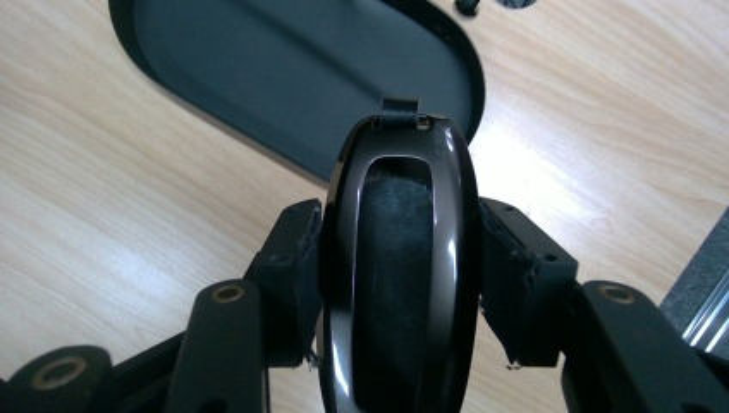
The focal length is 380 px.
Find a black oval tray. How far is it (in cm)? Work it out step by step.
Location: (284, 69)
Edge pixels: (167, 91), (483, 91)
Span in the image = 483 − 167 = 316 px
Physical span ≈ 25.7 cm
Distance from the camera = focal length × physical span / span in the image = 380 × 25.7 / 316 = 30.9 cm
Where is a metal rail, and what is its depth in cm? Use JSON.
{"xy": [709, 302], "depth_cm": 96.7}
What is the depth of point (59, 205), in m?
0.313
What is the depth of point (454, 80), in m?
0.302
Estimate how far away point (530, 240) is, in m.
0.076
